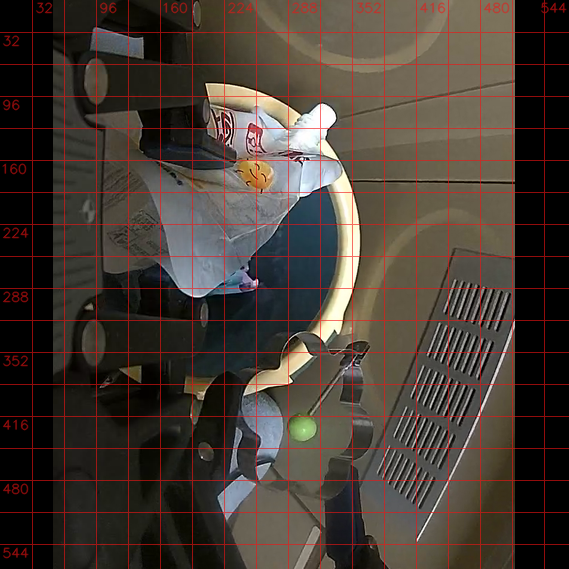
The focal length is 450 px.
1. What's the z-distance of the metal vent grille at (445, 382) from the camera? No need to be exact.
~0.32 meters.
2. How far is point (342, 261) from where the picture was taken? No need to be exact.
~0.44 meters.
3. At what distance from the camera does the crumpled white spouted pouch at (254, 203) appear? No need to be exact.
~0.15 meters.
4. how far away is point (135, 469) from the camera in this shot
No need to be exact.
~0.07 meters.
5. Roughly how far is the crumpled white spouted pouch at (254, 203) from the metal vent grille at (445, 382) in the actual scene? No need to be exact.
~0.25 meters.
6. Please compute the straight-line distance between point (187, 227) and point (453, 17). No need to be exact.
~0.21 meters.
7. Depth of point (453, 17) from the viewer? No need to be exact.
~0.21 meters.
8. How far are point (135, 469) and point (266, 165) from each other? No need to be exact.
~0.12 meters.
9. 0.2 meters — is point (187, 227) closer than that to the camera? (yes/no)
Yes.
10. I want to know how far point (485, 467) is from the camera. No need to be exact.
~0.27 meters.
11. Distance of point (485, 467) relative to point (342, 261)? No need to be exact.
~0.24 meters.
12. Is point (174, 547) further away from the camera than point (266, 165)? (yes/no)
No.
